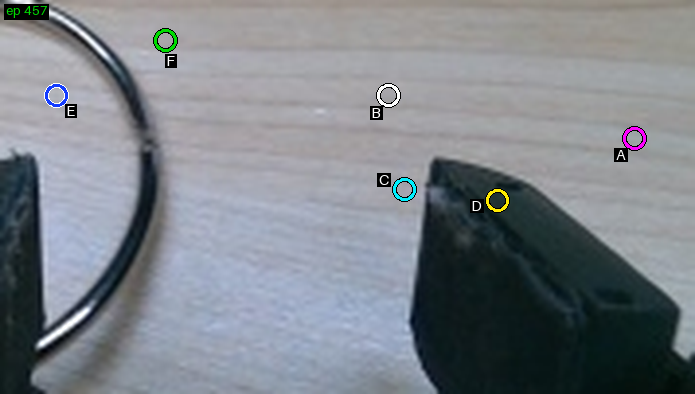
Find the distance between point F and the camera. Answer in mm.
About 151 mm.
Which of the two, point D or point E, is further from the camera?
Point E.
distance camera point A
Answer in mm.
About 147 mm.
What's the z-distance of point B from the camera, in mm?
About 148 mm.
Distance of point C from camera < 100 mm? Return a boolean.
False
